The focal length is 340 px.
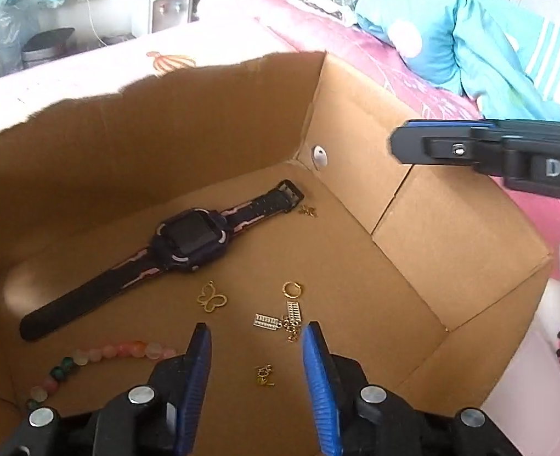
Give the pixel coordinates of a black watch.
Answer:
(189, 236)

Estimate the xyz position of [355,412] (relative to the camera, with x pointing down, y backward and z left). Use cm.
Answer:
(4.6, -7.4, -2.0)

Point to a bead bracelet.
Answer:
[97,358]

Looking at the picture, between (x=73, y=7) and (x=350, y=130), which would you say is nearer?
(x=350, y=130)

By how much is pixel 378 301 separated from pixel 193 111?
0.592 ft

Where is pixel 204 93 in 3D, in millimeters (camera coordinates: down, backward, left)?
(-85, -196, 46)

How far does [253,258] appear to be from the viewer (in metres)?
0.231

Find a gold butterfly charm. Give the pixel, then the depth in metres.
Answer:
[211, 297], 0.205 metres

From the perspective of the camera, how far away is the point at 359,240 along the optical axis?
262mm

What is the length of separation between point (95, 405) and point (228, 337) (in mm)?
90

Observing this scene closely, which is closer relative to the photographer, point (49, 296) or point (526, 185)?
point (526, 185)

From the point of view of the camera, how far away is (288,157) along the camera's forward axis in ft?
0.983

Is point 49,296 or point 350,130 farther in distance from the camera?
point 350,130

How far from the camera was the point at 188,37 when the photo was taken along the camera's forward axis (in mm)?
452

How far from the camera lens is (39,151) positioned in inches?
5.80

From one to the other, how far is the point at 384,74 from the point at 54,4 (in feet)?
5.396

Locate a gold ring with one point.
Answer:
(292, 289)

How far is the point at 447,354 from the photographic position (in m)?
0.182

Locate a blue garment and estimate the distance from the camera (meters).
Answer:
[475, 49], 0.388 meters

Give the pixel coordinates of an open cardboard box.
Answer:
[465,252]

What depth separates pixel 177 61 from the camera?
15.91 inches

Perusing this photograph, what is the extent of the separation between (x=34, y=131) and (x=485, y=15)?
0.573 m

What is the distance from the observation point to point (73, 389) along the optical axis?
0.486ft
